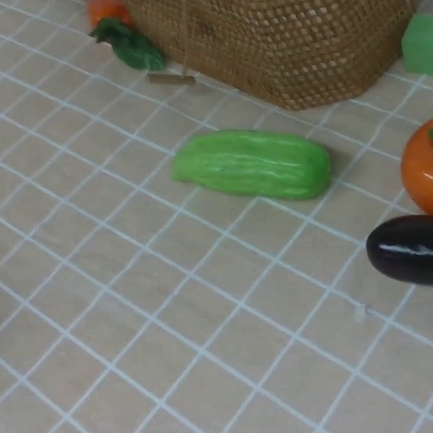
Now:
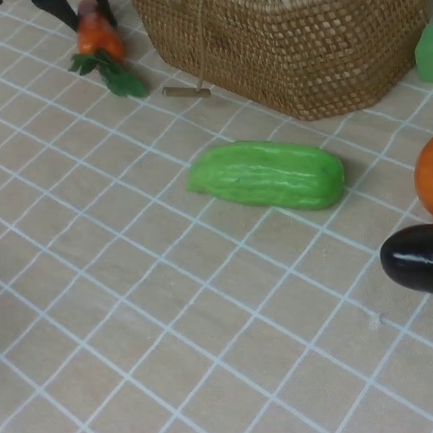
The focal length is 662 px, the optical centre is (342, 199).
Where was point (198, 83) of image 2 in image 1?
[183, 70]
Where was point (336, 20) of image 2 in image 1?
[322, 8]
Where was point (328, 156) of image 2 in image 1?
[313, 146]
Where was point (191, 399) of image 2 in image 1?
[176, 389]
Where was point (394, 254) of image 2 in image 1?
[380, 245]
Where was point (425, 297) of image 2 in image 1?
[410, 288]
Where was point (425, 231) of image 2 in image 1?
[411, 222]
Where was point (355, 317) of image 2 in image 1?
[341, 308]
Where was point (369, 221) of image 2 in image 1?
[355, 211]
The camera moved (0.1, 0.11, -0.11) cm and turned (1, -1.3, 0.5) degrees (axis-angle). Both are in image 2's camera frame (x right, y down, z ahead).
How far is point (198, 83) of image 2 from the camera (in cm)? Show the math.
Match in image 1: (183, 70)
Lens distortion: small
Corrected for the turn = (183, 70) rotated by (-1, 1.3, -0.5) degrees = (198, 84)
Disparity in y = 84 - 83 = 1 px, too small to triangulate
Depth ~ 60.9 cm
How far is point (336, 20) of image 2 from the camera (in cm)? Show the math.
Match in image 1: (322, 8)
Lens distortion: small
Corrected for the turn = (322, 8) rotated by (-1, 1.3, -0.5) degrees = (335, 21)
Disparity in x = 335 - 336 = -1 px, too small to triangulate
Depth ~ 47.0 cm
